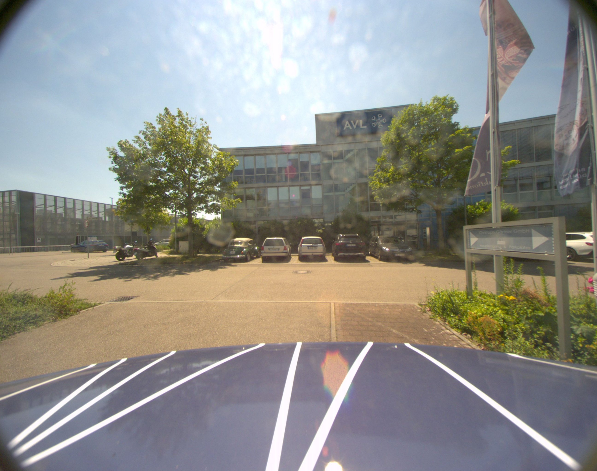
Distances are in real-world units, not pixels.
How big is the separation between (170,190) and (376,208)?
2692 cm

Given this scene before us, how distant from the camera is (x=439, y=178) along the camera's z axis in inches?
538

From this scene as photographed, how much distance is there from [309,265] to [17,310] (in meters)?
9.68

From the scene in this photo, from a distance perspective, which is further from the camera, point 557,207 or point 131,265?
point 557,207

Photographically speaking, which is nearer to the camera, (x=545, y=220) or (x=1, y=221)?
(x=545, y=220)

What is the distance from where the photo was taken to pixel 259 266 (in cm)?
1163

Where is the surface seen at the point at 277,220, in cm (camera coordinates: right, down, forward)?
(-237, -181, 2256)

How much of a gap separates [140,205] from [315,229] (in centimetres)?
1311

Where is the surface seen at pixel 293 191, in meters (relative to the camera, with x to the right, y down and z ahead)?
(-0.69, -5.04, 22.72)

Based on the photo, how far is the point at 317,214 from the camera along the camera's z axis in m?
22.5

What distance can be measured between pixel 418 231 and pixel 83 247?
3671cm

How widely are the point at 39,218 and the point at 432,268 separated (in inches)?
2023

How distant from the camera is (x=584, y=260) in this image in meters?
11.7

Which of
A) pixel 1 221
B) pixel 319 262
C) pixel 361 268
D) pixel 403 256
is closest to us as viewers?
pixel 361 268

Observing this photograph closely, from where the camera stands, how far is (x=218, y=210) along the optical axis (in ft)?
53.7

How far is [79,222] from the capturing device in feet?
122

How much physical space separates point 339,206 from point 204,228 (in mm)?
14574

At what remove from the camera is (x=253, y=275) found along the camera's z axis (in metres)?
9.23

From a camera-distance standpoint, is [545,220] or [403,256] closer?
[403,256]

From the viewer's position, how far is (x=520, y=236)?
266cm

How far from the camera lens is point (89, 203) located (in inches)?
1525

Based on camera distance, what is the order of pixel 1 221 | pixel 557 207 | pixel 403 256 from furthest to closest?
pixel 1 221 > pixel 557 207 > pixel 403 256

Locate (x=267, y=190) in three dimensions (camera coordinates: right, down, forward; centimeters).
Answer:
(-349, -511, 2256)
